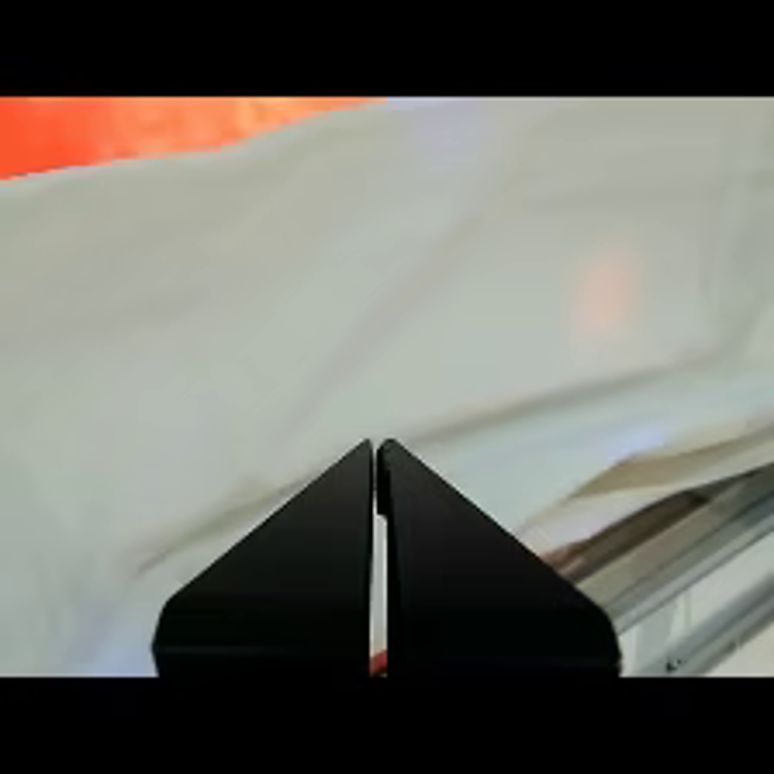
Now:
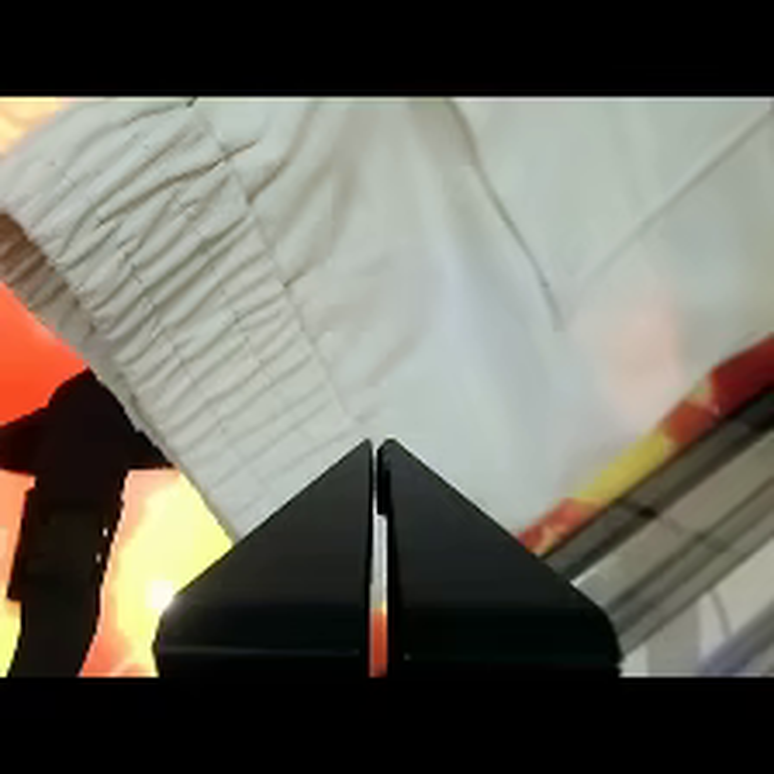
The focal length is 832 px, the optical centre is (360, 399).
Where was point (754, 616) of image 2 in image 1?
[696, 626]
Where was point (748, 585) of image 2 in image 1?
[697, 601]
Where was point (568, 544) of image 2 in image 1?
[599, 546]
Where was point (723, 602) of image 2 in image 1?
[680, 611]
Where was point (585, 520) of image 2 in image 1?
[613, 531]
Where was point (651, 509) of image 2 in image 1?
[652, 532]
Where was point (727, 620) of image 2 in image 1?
[680, 624]
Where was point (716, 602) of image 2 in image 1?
[676, 610]
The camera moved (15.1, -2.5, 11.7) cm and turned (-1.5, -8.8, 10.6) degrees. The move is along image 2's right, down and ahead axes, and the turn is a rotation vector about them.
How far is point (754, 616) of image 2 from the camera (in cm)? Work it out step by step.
Same point in image 1: (696, 626)
Lens distortion: small
With the camera's turn undone = (696, 626) rotated by (1.5, 8.8, -10.6) degrees = (891, 538)
Parallax in x = 891 - 754 = 137 px
Pixels from centre = 891 - 360 = 531 px
Depth = (focal length · move right - pixels from centre · move ahead) / parallax = (832 · 15.1 - 531 · 11.7) / 137 = (12563.2 - 6212.7) / 137 = 6350.5 / 137 = 46.4 cm
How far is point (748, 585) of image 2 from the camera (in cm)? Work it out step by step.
Same point in image 1: (697, 601)
Lens distortion: small
With the camera's turn undone = (697, 601) rotated by (1.5, 8.8, -10.6) degrees = (887, 511)
Parallax in x = 887 - 748 = 139 px
Pixels from centre = 887 - 360 = 527 px
Depth = (focal length · move right - pixels from centre · move ahead) / parallax = (832 · 15.1 - 527 · 11.7) / 139 = (12563.2 - 6165.9) / 139 = 6397.3 / 139 = 46.0 cm
